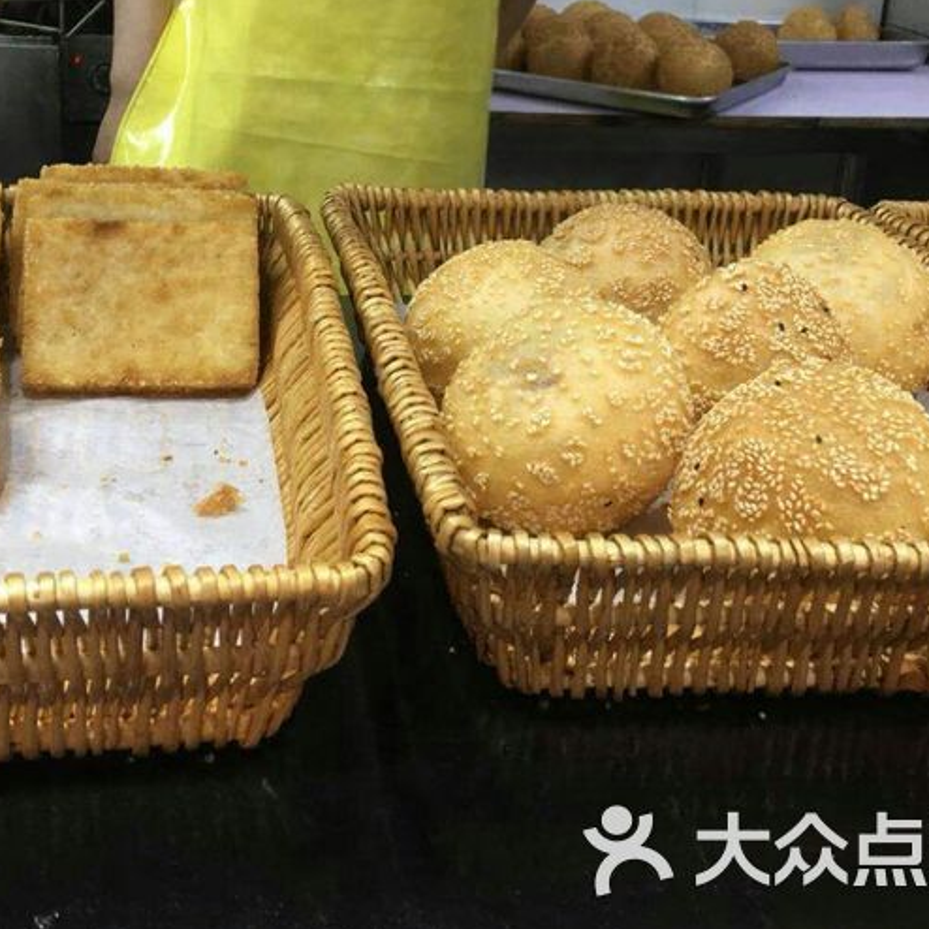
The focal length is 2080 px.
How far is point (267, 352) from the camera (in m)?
1.459
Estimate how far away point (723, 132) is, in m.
2.297
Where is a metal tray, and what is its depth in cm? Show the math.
Pixel: (636, 96)
Edge pixels: (493, 85), (775, 89)
Size in pixels = sqrt((775 - 493)^2 + (89 - 85)^2) = 282 px
Actual size: about 31.1 cm
Distance = focal length * actual size / size in pixels = 2080 * 31.1 / 282 = 229.4 cm
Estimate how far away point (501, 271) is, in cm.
138.2
